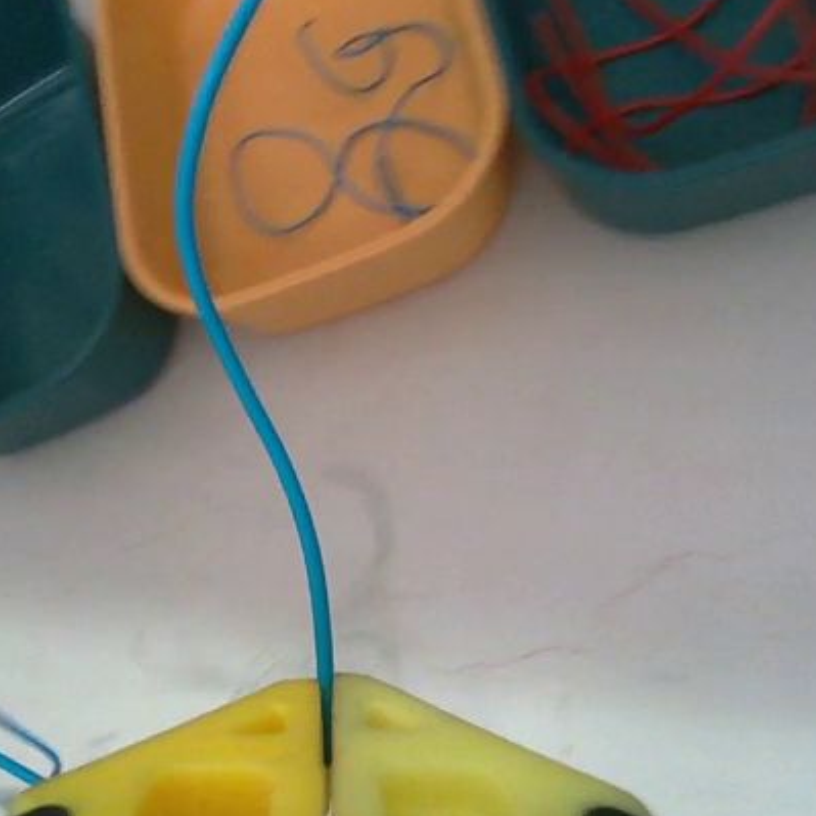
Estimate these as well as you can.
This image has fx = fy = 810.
Q1. To bring the yellow bin at x=354, y=172 to the dark teal bin at x=1, y=330, should the robot move it toward the left or the right side of the image?
A1. Left.

Q2. Would the gripper's fingertips be past the dark teal bin at x=1, y=330 after a 0.6 m push forward?
A2. Yes.

